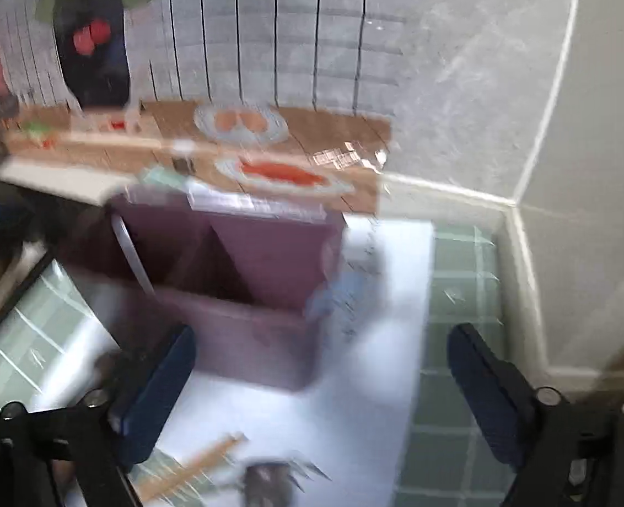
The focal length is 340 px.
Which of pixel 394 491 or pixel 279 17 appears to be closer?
pixel 394 491

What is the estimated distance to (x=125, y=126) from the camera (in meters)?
0.396

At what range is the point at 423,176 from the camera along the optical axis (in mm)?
335

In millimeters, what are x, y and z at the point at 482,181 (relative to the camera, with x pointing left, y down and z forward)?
(-178, -73, 317)

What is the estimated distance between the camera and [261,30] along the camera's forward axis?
0.269m

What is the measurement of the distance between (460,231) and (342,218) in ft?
0.573

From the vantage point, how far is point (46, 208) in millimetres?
384

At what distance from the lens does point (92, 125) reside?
0.411 m

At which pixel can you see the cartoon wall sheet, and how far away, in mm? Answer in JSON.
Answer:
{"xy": [279, 40], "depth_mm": 273}

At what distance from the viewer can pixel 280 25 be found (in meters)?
0.262

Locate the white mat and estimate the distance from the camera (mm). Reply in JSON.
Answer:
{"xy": [378, 387], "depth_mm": 241}

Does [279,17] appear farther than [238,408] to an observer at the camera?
Yes

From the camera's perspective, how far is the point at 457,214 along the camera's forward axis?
1.105 feet

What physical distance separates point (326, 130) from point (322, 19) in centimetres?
11.6

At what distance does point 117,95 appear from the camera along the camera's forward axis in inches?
14.24

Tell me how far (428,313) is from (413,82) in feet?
0.681

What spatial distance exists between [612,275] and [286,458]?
239mm

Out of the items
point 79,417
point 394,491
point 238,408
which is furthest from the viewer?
point 238,408

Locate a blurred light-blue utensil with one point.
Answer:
(343,294)

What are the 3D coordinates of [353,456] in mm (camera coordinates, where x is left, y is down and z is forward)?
(-27, 142, 206)

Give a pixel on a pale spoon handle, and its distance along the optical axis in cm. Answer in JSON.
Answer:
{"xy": [133, 255], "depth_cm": 24.1}

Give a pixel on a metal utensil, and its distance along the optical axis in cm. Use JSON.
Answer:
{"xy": [268, 492], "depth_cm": 18.7}

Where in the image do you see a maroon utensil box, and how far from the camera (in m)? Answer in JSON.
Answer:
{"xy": [235, 294], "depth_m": 0.272}
